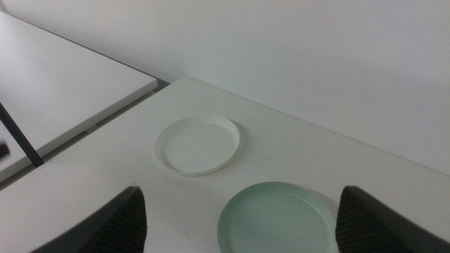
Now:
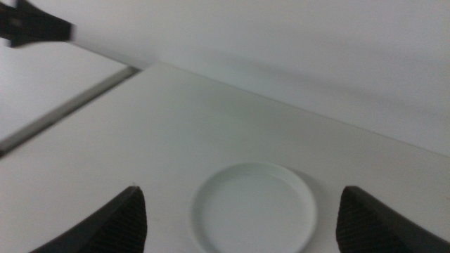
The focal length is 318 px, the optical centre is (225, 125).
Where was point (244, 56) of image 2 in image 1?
[269, 75]
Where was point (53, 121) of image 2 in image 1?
[85, 131]
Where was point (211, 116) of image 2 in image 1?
[236, 132]
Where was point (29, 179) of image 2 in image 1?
[64, 187]
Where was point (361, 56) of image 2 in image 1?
[386, 81]
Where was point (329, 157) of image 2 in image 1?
[351, 178]
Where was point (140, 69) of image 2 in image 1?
[167, 83]
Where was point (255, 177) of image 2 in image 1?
[278, 195]
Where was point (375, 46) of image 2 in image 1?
[400, 73]
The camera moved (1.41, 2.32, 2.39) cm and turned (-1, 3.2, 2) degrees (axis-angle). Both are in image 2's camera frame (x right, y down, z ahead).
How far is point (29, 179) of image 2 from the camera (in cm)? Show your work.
In image 1: (64, 187)
Lens distortion: small
With the camera's turn undone = (64, 187) rotated by (1, -3.2, -2) degrees = (44, 189)
Parallax in x = 44 - 29 = 15 px
Pixels from centre = 44 - 225 = -181 px
Depth = (focal length · move right - pixels from centre · move ahead) / parallax = (318 · 1.41 - (-181) · 2.39) / 15 = (448.38 - (-432.59)) / 15 = 880.97 / 15 = 58.7 cm
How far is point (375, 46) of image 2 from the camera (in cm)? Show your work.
In image 1: (400, 73)
Lens distortion: small
With the camera's turn undone = (400, 73) rotated by (1, -3.2, -2) degrees = (376, 63)
Parallax in y = 63 - 46 = 17 px
Pixels from centre = 63 - 125 = -62 px
Depth = (focal length · move down - pixels from centre · move ahead) / parallax = (318 · 2.32 - (-62) · 2.39) / 17 = (737.76 - (-148.18)) / 17 = 885.94 / 17 = 52.1 cm
